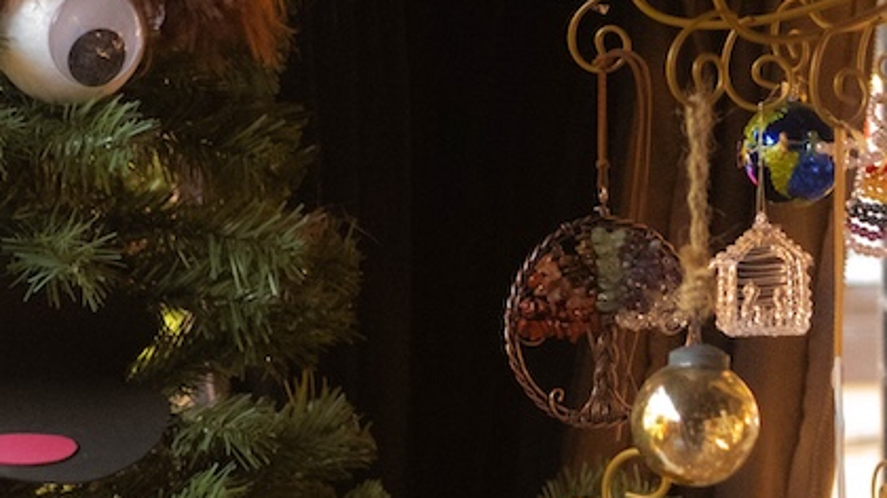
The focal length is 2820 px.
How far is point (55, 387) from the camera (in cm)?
155.7
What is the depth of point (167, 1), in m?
1.577
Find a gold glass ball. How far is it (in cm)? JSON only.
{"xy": [695, 418], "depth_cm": 139.2}
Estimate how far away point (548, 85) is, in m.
2.307
